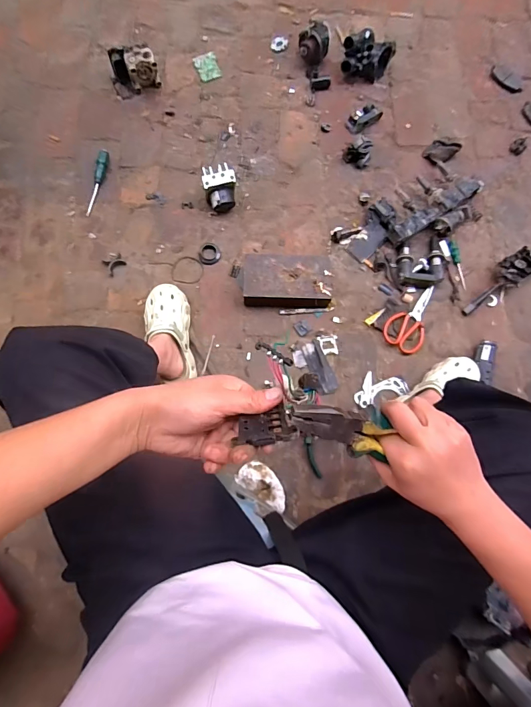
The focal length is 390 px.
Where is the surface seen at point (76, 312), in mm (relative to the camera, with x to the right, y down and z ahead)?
(-470, -102, 961)

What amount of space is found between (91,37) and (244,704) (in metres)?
1.547

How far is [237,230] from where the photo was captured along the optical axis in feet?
3.452

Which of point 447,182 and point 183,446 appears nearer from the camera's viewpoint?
point 183,446

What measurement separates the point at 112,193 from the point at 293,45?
2.315 ft

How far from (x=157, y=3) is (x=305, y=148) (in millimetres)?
641

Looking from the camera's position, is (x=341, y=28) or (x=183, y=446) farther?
(x=341, y=28)

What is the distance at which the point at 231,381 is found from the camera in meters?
0.352

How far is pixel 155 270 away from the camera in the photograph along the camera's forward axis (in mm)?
1028

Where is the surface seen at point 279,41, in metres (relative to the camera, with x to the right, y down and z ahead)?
(0.041, -0.935, 1.157)

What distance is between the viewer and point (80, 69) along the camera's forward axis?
1.126 m

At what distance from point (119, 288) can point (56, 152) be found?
17.29 inches

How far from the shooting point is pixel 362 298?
3.340 ft

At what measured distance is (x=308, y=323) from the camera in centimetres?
99.9

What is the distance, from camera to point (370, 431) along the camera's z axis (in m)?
0.350

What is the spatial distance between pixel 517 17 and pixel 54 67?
1386 millimetres

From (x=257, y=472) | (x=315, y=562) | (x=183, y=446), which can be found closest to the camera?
(x=183, y=446)

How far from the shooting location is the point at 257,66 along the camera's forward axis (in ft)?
3.763

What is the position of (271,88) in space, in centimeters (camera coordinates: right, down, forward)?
(1.9, -77.3, 112.7)

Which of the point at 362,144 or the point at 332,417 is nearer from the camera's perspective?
the point at 332,417

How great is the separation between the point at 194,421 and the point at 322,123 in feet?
3.570

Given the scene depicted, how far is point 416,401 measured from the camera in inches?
14.40

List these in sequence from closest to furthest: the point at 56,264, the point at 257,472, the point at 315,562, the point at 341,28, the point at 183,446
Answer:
the point at 183,446
the point at 315,562
the point at 257,472
the point at 56,264
the point at 341,28
